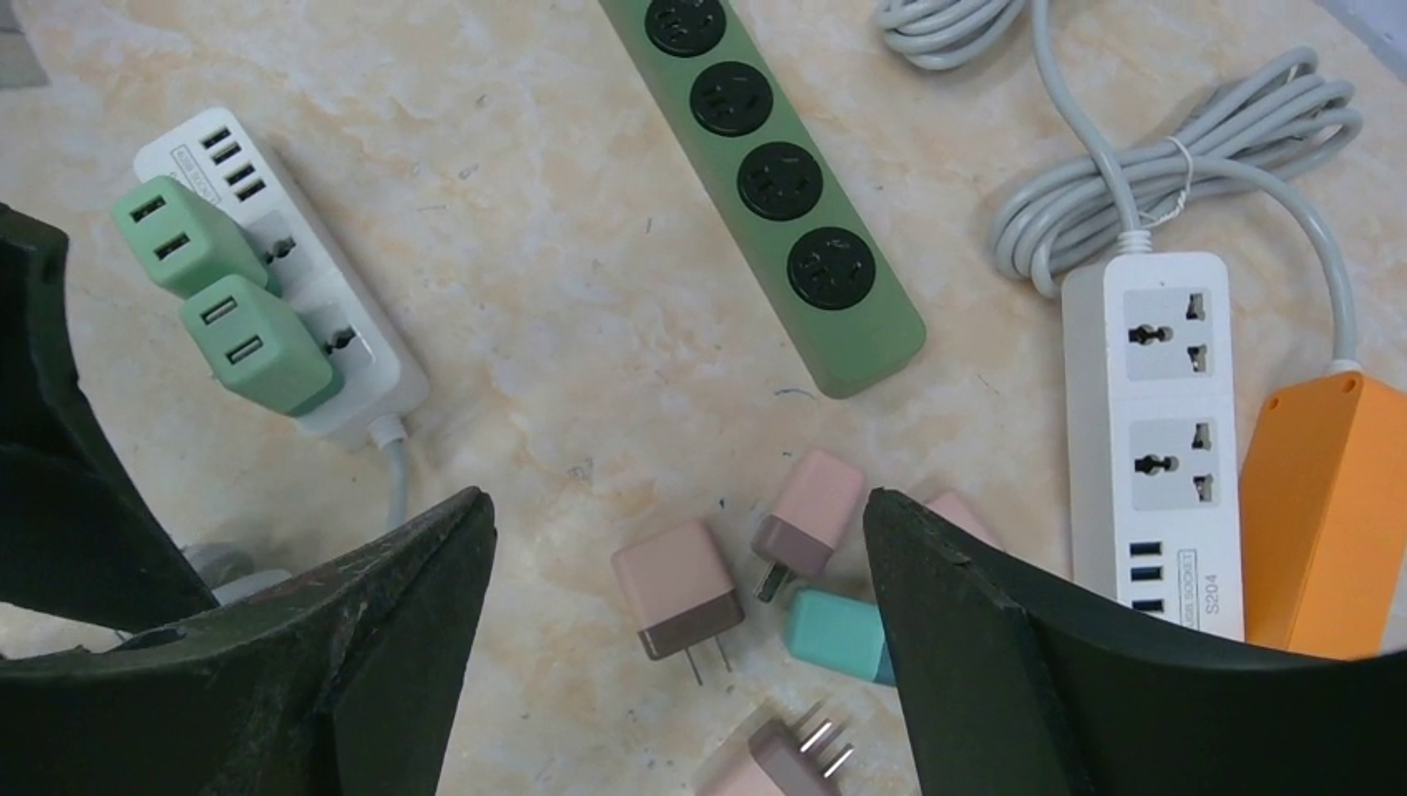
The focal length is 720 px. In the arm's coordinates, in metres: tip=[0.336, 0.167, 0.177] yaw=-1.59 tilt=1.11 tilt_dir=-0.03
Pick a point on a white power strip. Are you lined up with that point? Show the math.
White power strip: pixel (1145, 307)
Where the gripper would land, going straight down: (683, 539)
Error right in the image: about 0.173 m
Error up in the image: about 0.084 m
Image right, in the arm's axes = (cos(yaw), sin(yaw)) = (cos(-1.59), sin(-1.59)) = (-0.019, -1.000)
Image up, in the arm's axes = (-sin(yaw), cos(yaw)) = (1.000, -0.019)
Move = error right * image right + error up * image up = 0.173 * (-0.019, -1.000) + 0.084 * (1.000, -0.019) = (0.081, -0.175) m
Goal = tip + move = (0.336, 0.167) + (0.081, -0.175) = (0.417, -0.008) m
Length of the move = sqrt(0.081^2 + (-0.175)^2) = 0.193 m
Lined up (within 0.02 m)? 0.193 >= 0.02, so no
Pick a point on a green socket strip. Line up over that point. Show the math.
Green socket strip: pixel (847, 314)
Where the gripper would land, going straight down: (683, 539)
Error right in the image: about 0.066 m
Error up in the image: about 0.092 m
Image right, in the arm's axes = (cos(yaw), sin(yaw)) = (cos(-1.59), sin(-1.59)) = (-0.019, -1.000)
Image up, in the arm's axes = (-sin(yaw), cos(yaw)) = (1.000, -0.019)
Move = error right * image right + error up * image up = 0.066 * (-0.019, -1.000) + 0.092 * (1.000, -0.019) = (0.091, -0.068) m
Goal = tip + move = (0.336, 0.167) + (0.091, -0.068) = (0.427, 0.099) m
Length of the move = sqrt(0.091^2 + (-0.068)^2) = 0.114 m
Lined up before moving (within 0.02 m)? 0.114 >= 0.02, so no
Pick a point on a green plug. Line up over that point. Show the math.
Green plug: pixel (266, 357)
Where the gripper would land, going straight down: (683, 539)
Error right in the image: about -0.143 m
Error up in the image: about 0.057 m
Image right, in the arm's axes = (cos(yaw), sin(yaw)) = (cos(-1.59), sin(-1.59)) = (-0.019, -1.000)
Image up, in the arm's axes = (-sin(yaw), cos(yaw)) = (1.000, -0.019)
Move = error right * image right + error up * image up = -0.143 * (-0.019, -1.000) + 0.057 * (1.000, -0.019) = (0.060, 0.142) m
Goal = tip + move = (0.336, 0.167) + (0.060, 0.142) = (0.396, 0.309) m
Length of the move = sqrt(0.060^2 + 0.142^2) = 0.154 m
Lined up before moving (within 0.02 m)? 0.154 >= 0.02, so no
